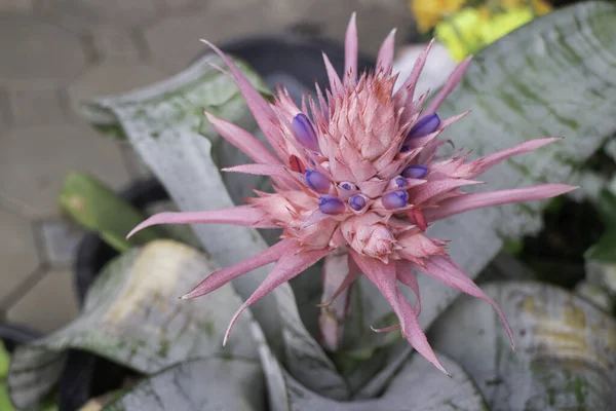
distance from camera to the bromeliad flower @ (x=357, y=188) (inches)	14
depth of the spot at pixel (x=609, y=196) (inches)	20
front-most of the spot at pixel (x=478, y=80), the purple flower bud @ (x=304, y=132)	purple flower bud @ (x=304, y=132)
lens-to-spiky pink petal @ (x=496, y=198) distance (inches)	14
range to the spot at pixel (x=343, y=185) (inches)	14
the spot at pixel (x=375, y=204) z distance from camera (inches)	14
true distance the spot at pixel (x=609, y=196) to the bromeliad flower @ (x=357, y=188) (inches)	9
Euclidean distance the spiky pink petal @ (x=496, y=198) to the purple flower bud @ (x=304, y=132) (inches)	3
